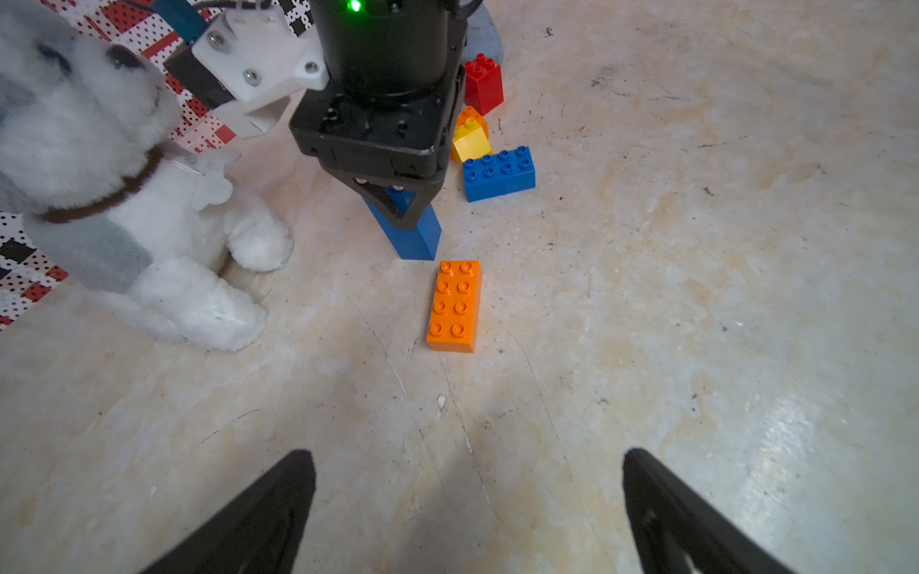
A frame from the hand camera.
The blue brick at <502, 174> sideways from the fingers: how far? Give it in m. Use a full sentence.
The lateral offset of the blue brick at <502, 174> from the gripper fingertips is 0.034 m right.
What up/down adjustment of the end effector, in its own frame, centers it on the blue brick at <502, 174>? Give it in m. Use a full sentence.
The gripper's vertical error to the blue brick at <502, 174>, expressed in its own frame, is 0.039 m up.
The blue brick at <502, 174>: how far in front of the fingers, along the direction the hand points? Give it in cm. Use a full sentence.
Moving straight along its axis, the tool tip reaches the level of the blue brick at <502, 174> after 23.5 cm.
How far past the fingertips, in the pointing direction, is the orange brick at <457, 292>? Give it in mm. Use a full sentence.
Along the tool axis, the orange brick at <457, 292> sits beyond the tool tip by 150 mm.
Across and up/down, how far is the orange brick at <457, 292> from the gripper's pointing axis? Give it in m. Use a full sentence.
The sideways and vertical offset from the gripper's axis to the orange brick at <457, 292> is 0.005 m left and 0.026 m down.
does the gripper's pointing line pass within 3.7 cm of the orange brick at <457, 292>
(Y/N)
Y.
